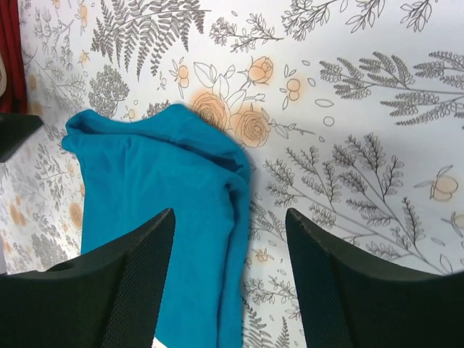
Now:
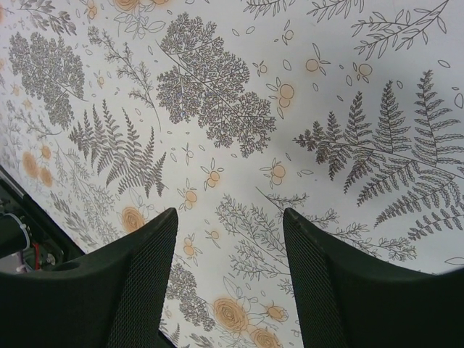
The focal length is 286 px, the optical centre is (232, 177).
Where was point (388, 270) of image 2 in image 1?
on the gripper
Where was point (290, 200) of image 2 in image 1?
out of view
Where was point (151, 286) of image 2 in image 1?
on the gripper
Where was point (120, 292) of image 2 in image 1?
on the gripper
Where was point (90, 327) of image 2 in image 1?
on the gripper
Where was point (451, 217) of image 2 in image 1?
out of view
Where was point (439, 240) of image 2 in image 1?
out of view
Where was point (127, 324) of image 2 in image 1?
on the gripper
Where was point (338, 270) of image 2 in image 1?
on the gripper
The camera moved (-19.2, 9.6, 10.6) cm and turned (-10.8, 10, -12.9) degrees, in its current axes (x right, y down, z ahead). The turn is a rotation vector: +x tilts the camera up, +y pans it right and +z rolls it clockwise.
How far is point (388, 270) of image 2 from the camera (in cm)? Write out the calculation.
Match in image 1: it moves with the camera, so can't triangulate
Estimated depth: about 7.2 cm
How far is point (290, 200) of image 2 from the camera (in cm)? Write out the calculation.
Match in image 1: out of view, so can't triangulate
Estimated depth: about 22.4 cm
